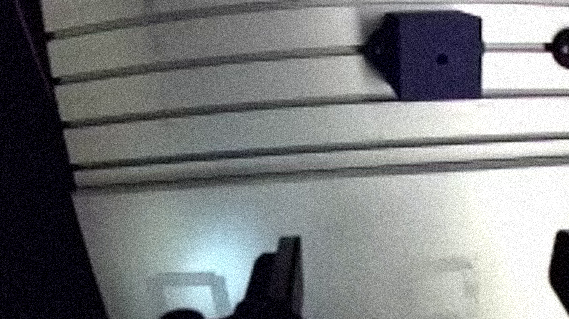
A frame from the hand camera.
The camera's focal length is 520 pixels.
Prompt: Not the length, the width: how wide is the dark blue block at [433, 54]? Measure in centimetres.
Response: 7.9 cm

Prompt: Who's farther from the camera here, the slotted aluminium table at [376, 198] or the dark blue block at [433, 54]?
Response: the slotted aluminium table

